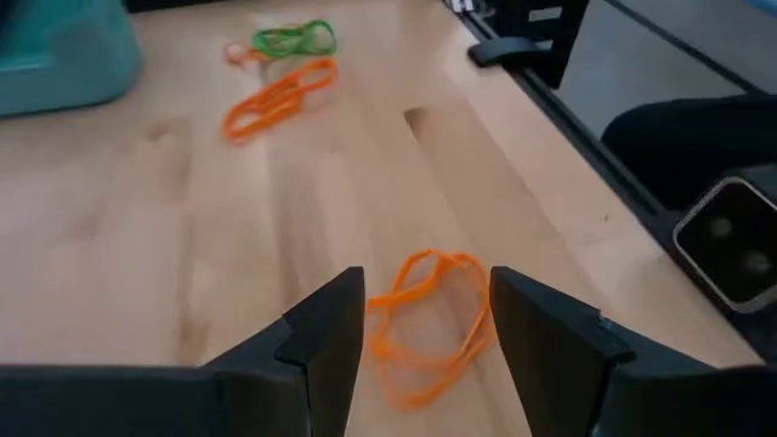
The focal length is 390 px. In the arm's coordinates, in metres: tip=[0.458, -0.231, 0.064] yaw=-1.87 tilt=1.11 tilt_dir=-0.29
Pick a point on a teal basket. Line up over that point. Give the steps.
Teal basket: pixel (68, 44)
Spot straight below the gripper: (420, 380)
Offset right in the picture ≈ -0.217 m
Offset up in the picture ≈ 0.192 m
Picture right, in the arm's axes = (cos(yaw), sin(yaw)) = (cos(-1.87), sin(-1.87)) = (-0.295, -0.956)
Picture up, in the arm's axes = (-sin(yaw), cos(yaw)) = (0.956, -0.295)
Move = offset right · picture right + offset up · picture up = -0.217 · (-0.295, -0.956) + 0.192 · (0.956, -0.295) = (0.248, 0.151) m
Goal = tip + move = (0.458, -0.231) + (0.248, 0.151) = (0.706, -0.080) m
Length of the move = √(0.248² + 0.151²) = 0.290 m
Lined up before moving (within 0.02 m)? 0.290 ≥ 0.02, so no
